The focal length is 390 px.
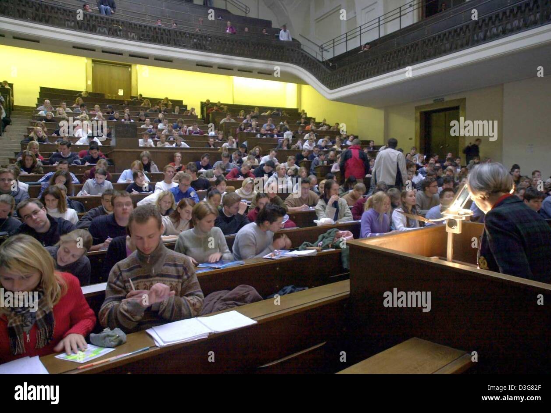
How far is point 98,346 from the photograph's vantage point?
66.3 inches

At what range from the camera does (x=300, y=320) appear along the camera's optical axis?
2.22 metres

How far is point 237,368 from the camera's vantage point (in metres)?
2.00

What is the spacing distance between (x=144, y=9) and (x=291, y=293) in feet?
47.3

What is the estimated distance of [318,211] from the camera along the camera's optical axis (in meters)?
5.09

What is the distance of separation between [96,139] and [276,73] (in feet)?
23.5

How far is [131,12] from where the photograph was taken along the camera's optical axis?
1326 cm

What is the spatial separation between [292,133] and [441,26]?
522 centimetres

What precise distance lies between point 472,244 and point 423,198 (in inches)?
104

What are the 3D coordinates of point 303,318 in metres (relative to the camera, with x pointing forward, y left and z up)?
(2.24, -0.16, -0.64)

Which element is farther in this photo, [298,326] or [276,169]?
[276,169]

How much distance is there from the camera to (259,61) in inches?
548

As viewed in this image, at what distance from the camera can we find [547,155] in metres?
9.24

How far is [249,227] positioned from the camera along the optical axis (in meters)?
3.39

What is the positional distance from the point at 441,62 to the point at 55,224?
27.8ft

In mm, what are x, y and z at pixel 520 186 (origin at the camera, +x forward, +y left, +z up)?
(5410, -3424, 278)

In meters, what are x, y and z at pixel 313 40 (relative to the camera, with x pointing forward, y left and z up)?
(16.65, -1.63, 7.12)

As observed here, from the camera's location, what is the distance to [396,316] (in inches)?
77.5

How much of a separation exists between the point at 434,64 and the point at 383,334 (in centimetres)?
842
